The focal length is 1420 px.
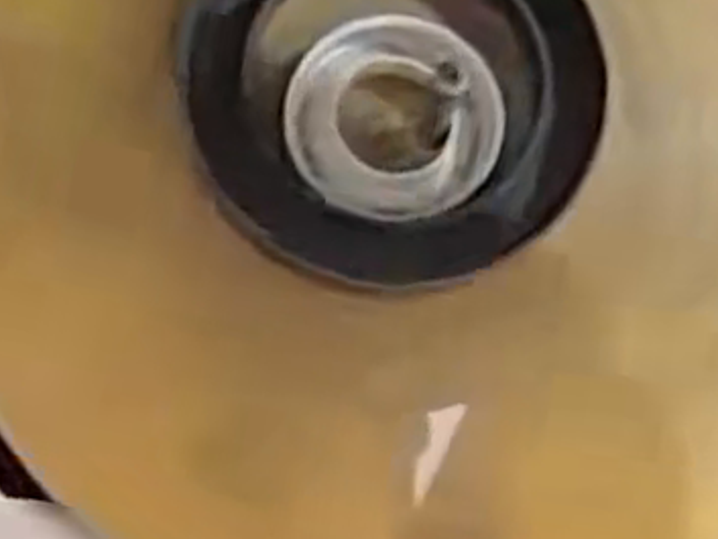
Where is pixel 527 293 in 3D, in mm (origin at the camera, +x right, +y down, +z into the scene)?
(56, 8, 474)

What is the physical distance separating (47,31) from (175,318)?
10.5 cm

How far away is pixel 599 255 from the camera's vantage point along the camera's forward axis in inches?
18.85

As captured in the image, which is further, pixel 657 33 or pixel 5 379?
pixel 657 33

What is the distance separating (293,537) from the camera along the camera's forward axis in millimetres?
451

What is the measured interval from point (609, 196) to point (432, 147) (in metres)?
0.062

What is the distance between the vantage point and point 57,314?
1.487 ft

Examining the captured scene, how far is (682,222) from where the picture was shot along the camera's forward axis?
19.16 inches

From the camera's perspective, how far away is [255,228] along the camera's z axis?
18.14 inches

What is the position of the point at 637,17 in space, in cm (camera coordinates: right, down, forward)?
(9.8, -8.9, 49.6)

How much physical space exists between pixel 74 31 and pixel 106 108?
1.18 inches

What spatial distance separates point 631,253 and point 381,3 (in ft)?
0.395

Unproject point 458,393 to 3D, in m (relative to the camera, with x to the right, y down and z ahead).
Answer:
(0.032, 0.040, 0.466)

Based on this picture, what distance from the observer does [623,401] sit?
0.469 meters

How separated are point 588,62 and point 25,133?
0.190m

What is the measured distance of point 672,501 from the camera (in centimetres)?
46.0

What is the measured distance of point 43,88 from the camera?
46.4 cm

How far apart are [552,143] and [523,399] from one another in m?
0.086

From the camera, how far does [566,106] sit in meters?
0.477
